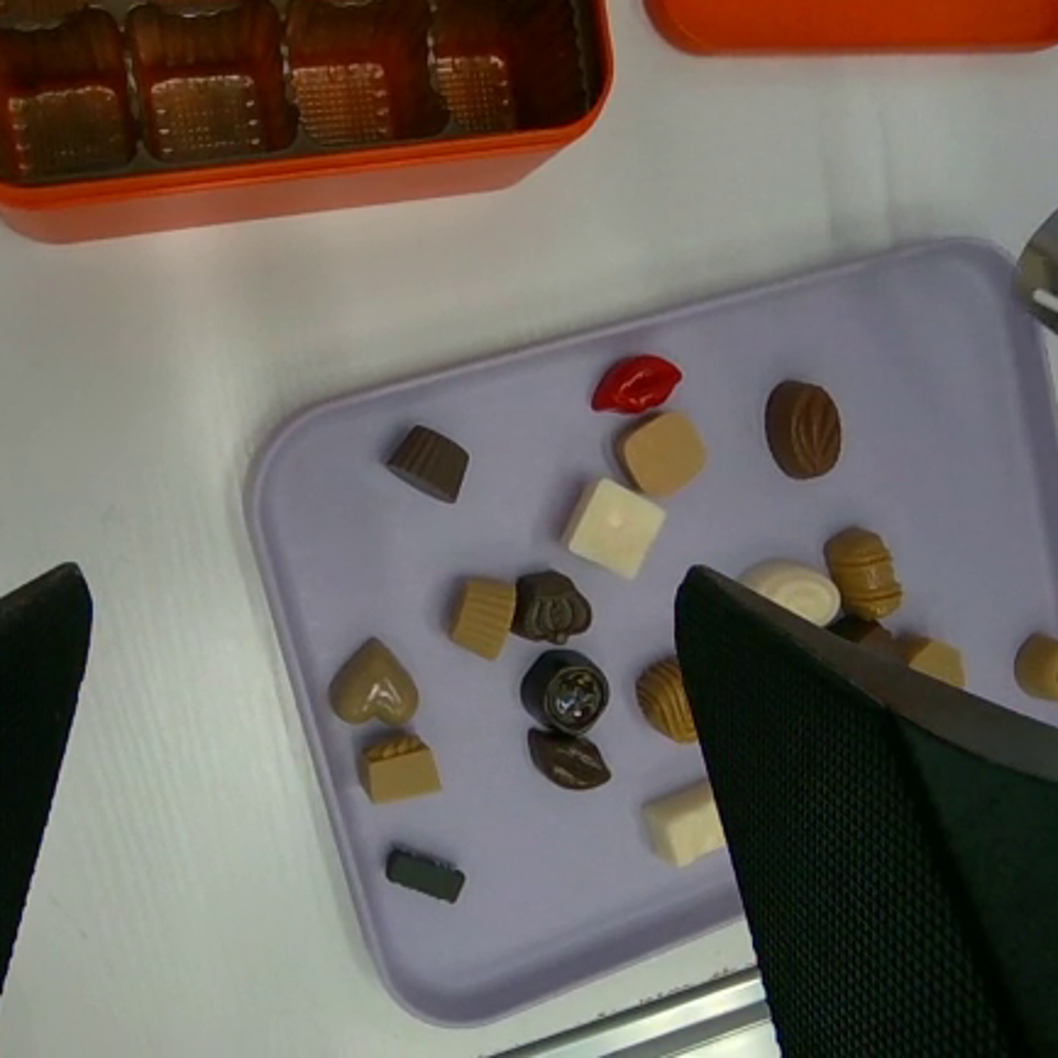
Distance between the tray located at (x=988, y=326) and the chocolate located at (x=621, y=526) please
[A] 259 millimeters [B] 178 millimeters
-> [B]
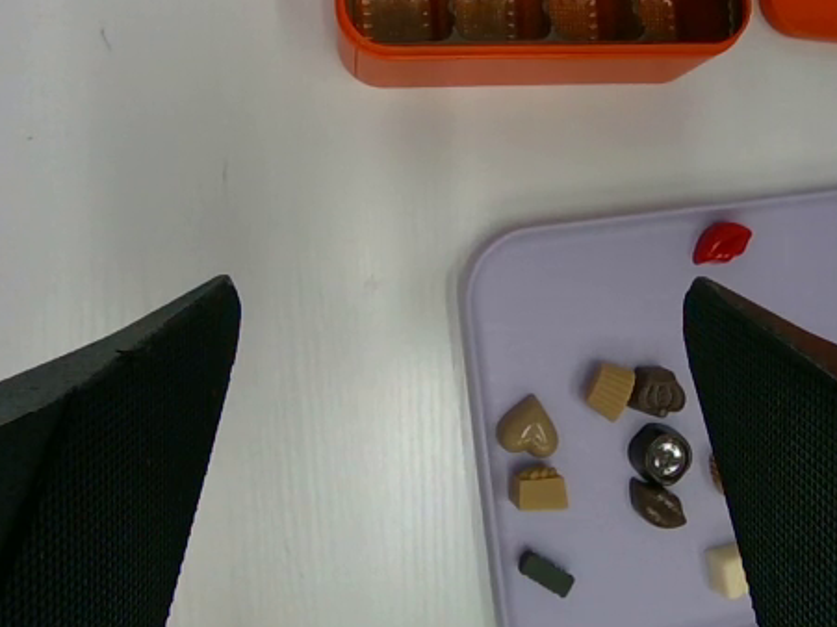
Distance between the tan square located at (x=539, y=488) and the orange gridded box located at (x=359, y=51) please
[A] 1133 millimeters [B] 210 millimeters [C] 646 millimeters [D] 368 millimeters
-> [B]
